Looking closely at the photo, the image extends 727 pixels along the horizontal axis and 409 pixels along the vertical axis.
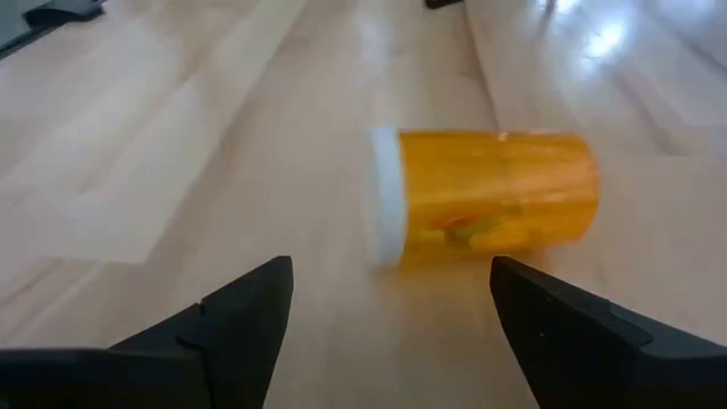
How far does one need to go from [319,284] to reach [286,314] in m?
0.026

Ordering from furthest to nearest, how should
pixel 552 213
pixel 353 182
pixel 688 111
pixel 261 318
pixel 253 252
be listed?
pixel 688 111
pixel 353 182
pixel 253 252
pixel 552 213
pixel 261 318

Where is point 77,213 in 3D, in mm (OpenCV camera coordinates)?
(-117, 3, 151)

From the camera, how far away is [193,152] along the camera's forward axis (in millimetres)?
177

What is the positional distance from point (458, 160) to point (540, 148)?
27 mm

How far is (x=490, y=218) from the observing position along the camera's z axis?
109 millimetres

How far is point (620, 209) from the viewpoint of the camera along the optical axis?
14.5 cm

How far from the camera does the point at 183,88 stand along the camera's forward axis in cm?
22.2

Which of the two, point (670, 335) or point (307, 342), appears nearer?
point (670, 335)

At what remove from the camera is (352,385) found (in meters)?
0.102

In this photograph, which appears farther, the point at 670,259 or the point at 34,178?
the point at 34,178

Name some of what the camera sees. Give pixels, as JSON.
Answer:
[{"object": "white cap", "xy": [390, 199]}]

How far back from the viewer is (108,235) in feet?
0.467

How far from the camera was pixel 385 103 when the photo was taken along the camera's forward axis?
0.667 feet

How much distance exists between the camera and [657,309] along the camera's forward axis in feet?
0.378

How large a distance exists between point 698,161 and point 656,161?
0.018m

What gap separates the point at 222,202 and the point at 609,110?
0.654ft

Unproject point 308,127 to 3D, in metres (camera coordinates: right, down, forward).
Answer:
(-0.027, -0.040, 0.189)
